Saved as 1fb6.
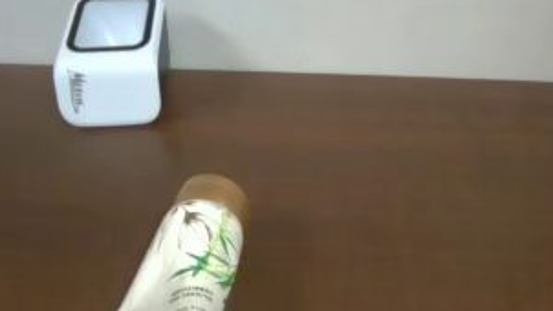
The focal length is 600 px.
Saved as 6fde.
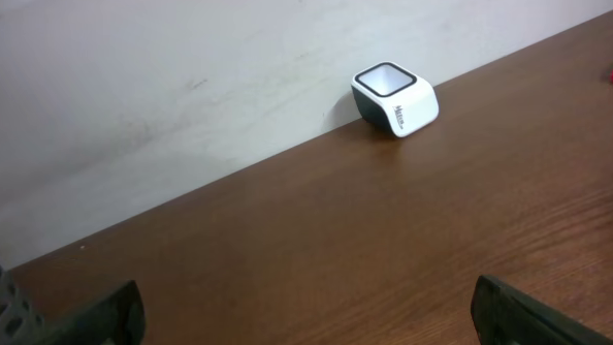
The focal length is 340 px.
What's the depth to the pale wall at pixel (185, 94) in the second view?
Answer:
57.0cm
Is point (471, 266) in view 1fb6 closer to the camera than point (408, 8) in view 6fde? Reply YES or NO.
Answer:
YES
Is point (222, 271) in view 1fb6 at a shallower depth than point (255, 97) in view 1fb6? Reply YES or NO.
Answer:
YES
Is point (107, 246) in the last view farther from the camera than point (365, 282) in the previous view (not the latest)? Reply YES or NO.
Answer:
YES
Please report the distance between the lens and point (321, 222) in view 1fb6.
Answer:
40.3cm
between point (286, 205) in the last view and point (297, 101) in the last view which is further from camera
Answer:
point (297, 101) in the last view
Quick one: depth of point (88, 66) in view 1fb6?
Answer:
50.8cm
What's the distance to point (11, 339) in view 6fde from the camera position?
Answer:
31.0cm
